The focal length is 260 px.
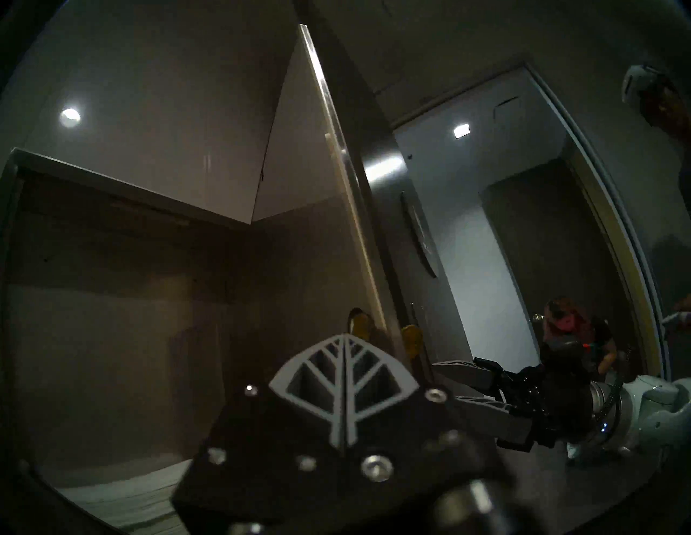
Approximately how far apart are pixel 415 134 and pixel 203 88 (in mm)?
1943

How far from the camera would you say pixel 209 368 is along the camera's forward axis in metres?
0.393

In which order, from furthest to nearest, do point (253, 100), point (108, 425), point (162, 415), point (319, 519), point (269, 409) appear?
point (253, 100)
point (162, 415)
point (108, 425)
point (269, 409)
point (319, 519)

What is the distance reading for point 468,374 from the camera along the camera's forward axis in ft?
1.042

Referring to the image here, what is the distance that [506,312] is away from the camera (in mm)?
2502

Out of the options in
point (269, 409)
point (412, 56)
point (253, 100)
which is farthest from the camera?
point (412, 56)

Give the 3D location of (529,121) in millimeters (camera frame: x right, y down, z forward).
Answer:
(1571, -1260, 1951)

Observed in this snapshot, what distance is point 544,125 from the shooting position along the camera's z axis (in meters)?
1.980

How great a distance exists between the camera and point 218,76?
0.576m

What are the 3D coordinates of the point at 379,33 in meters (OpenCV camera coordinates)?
(0.154, -1.056, 1.023)

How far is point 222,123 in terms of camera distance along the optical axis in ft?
1.770

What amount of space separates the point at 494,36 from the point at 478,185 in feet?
6.152

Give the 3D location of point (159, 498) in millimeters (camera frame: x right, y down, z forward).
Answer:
(-222, 276, 237)

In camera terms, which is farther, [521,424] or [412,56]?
[412,56]

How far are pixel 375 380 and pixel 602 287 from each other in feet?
10.078

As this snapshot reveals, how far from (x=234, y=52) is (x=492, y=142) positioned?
7.532 feet

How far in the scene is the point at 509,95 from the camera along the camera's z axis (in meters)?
1.715

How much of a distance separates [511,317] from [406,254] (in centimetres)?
244.4

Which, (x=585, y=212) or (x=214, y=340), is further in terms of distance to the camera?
(x=585, y=212)

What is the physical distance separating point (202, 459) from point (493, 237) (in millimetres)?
3074

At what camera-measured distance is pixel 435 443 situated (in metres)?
0.058

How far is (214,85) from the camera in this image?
554 millimetres

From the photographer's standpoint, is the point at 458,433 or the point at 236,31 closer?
the point at 458,433
